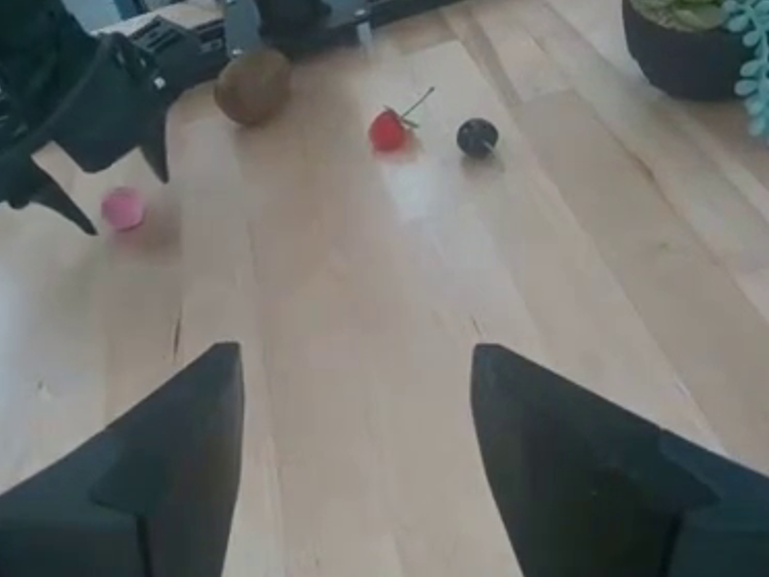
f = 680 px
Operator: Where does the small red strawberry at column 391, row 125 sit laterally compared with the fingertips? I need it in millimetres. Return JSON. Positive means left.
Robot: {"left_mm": -55}
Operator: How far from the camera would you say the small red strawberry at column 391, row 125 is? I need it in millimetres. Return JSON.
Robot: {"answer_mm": 446}
